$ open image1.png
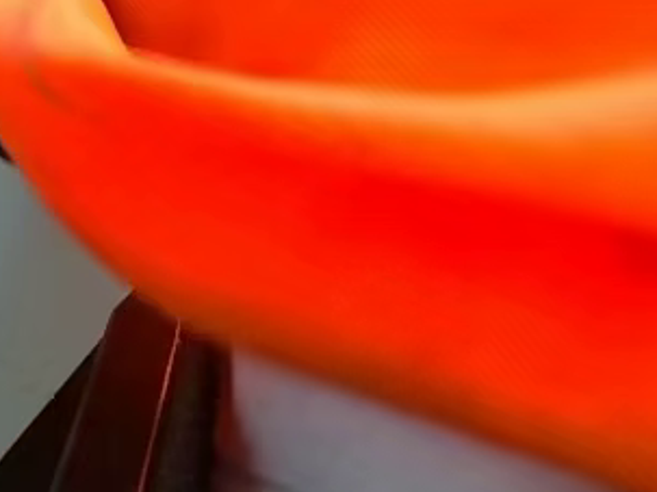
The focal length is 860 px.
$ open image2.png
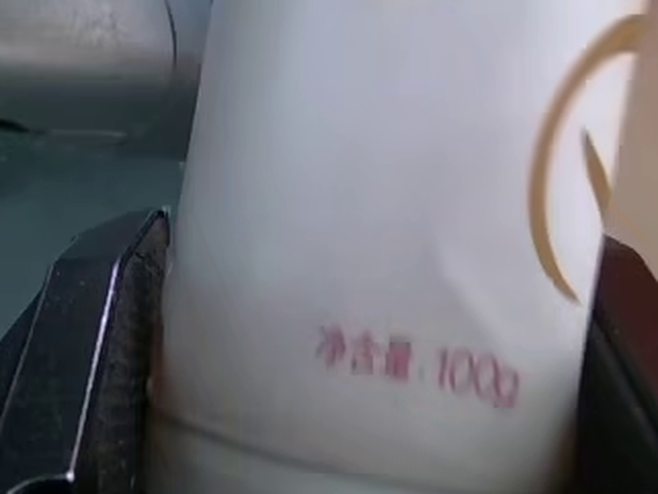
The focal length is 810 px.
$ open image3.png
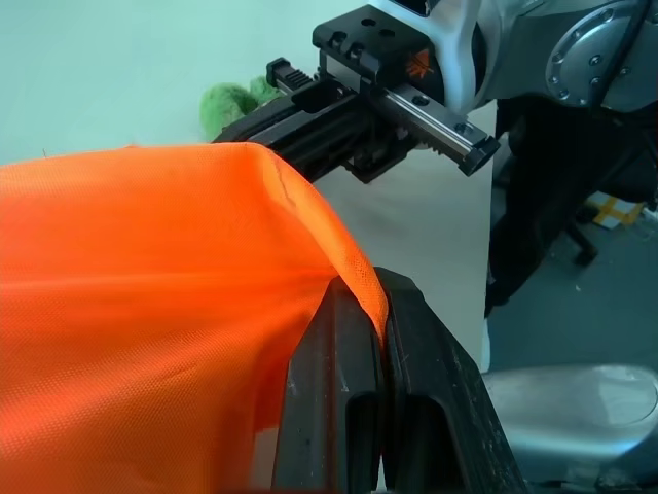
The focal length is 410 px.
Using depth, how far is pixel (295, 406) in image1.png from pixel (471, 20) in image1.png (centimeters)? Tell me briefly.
Somewhere around 3.2 centimetres.

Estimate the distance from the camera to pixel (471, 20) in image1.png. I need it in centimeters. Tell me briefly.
Maybe 6.3 centimetres.

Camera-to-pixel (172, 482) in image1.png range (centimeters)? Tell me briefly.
6.4 centimetres, roughly.

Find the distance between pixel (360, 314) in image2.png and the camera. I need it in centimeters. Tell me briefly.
Roughly 6.7 centimetres from the viewpoint.

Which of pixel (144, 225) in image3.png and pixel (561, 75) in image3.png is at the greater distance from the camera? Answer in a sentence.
Pixel (561, 75) in image3.png is further away.

